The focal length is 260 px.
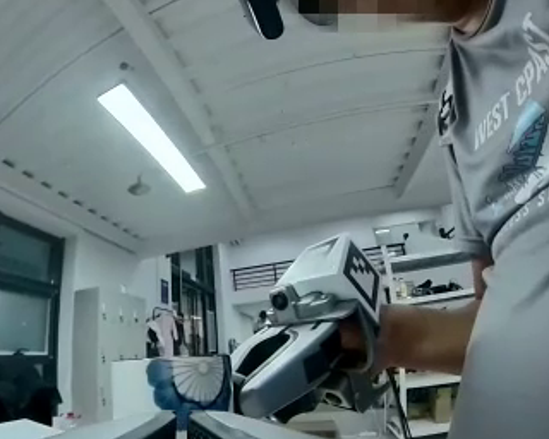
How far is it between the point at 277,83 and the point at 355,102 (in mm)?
730

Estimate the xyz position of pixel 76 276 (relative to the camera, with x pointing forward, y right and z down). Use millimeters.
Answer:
(2376, -2263, 579)

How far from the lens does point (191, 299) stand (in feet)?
15.37

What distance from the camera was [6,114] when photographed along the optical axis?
53.01 inches

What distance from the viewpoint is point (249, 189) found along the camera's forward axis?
3260 millimetres

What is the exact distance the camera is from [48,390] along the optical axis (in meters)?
0.80

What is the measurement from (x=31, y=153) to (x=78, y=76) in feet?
3.27

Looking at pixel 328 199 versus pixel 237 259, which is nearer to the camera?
pixel 328 199

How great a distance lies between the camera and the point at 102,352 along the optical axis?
6.562 feet

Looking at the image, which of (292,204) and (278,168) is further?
(292,204)

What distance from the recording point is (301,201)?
147.57 inches

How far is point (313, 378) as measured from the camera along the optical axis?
170mm

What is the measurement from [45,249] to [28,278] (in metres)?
0.55

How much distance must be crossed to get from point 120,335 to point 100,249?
127.1 cm

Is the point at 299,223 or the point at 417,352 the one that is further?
the point at 299,223

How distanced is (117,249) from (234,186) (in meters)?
2.05

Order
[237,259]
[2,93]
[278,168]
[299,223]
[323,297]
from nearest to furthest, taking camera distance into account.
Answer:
1. [323,297]
2. [2,93]
3. [278,168]
4. [299,223]
5. [237,259]

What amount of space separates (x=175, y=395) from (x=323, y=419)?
356.1 cm

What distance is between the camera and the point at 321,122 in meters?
2.49

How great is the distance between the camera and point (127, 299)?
265.1 cm

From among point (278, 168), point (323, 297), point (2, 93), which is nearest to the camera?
point (323, 297)

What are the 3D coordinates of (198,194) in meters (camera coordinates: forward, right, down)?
(3.119, -0.900, -0.324)

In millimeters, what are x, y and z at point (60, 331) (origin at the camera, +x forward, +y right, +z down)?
(2052, -2349, 1186)
